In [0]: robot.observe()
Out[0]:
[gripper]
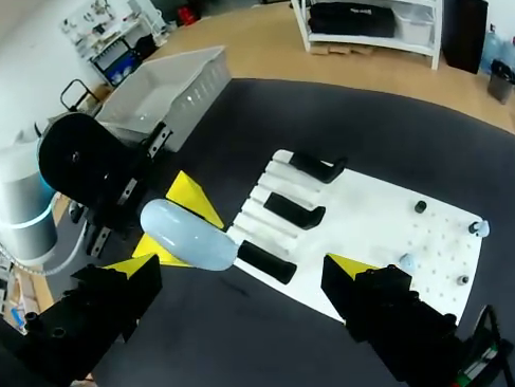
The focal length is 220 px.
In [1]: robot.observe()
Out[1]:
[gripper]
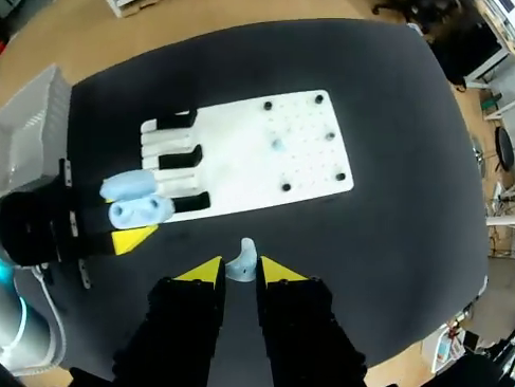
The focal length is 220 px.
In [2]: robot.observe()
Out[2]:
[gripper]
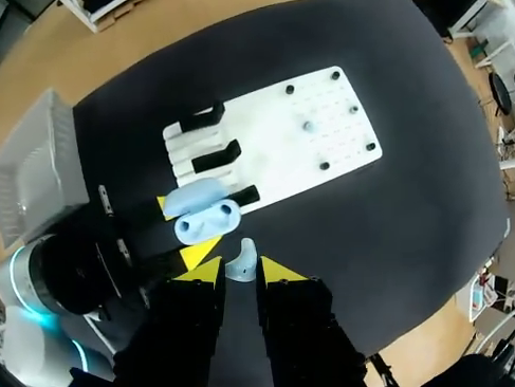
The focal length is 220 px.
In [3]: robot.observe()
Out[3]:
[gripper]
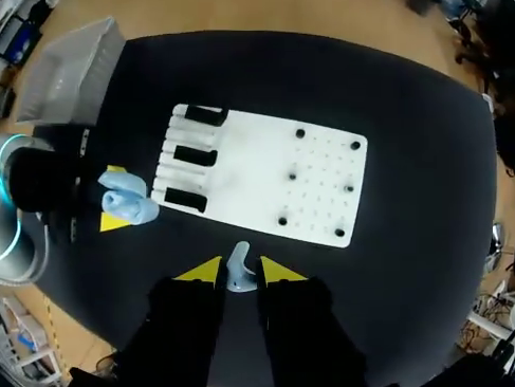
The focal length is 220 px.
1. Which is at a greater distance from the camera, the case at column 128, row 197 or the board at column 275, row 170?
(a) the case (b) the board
b
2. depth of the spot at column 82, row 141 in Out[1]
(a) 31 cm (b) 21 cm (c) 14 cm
a
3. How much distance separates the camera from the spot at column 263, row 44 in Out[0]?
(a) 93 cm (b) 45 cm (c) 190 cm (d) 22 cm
c
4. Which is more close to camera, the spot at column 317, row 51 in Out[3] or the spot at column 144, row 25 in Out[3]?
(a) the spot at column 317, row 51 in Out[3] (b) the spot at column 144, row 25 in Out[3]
a
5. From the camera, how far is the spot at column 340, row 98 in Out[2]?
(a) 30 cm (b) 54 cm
a
